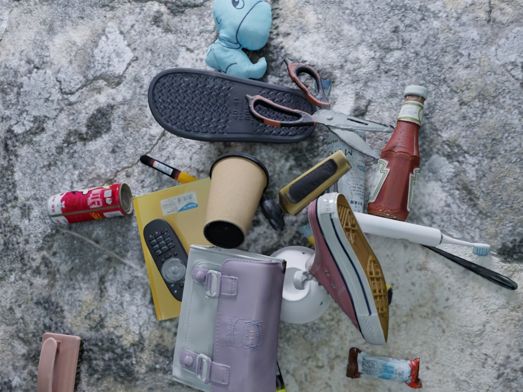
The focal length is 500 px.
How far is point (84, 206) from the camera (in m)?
0.806
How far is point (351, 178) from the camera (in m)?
0.723
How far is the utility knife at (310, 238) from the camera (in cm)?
75.2
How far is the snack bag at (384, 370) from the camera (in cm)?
71.2
